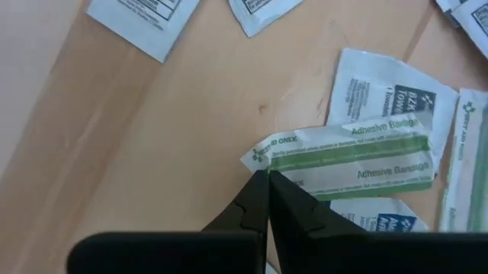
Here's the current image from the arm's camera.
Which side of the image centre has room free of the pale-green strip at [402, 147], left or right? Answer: left
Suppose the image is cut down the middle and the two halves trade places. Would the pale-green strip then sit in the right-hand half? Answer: no
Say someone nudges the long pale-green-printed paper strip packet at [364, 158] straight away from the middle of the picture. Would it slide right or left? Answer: right
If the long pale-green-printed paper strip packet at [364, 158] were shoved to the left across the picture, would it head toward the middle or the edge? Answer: the middle
